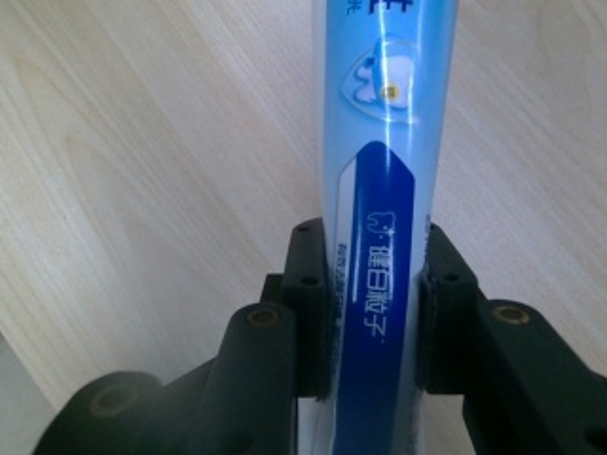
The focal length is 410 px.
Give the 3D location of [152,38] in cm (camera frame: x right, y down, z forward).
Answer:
(-6.1, -7.6, 16.9)

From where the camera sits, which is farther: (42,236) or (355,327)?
(42,236)

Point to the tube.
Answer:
(386,114)

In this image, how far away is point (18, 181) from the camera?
17.6 cm

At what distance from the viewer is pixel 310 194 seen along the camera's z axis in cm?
16.2

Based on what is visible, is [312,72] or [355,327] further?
[312,72]

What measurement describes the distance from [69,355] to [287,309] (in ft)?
0.463

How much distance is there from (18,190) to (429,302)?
0.175 meters

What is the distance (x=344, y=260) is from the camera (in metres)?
0.076

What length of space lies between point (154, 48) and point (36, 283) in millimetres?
108

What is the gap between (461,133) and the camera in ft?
0.505

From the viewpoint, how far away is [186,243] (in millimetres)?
168

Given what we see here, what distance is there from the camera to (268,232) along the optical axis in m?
0.164

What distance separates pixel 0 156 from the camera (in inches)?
6.96

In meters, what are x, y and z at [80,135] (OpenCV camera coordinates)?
(-0.091, -0.038, 0.173)

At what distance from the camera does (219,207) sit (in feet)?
0.546

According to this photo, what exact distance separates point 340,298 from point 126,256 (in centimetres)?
12.2

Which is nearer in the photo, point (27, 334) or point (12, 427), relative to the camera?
point (27, 334)
